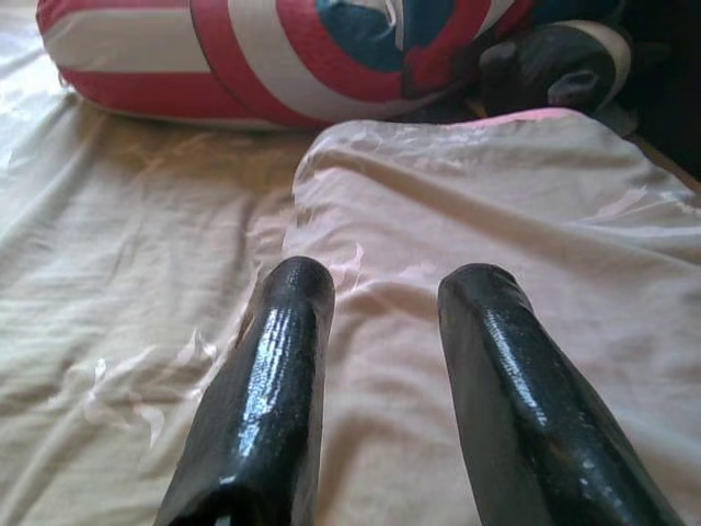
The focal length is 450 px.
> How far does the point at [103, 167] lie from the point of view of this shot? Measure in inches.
22.6 inches
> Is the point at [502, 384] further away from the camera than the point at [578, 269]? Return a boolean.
false
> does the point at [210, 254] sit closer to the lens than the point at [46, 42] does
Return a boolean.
true
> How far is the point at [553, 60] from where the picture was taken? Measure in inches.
21.5 inches
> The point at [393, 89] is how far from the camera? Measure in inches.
23.4 inches
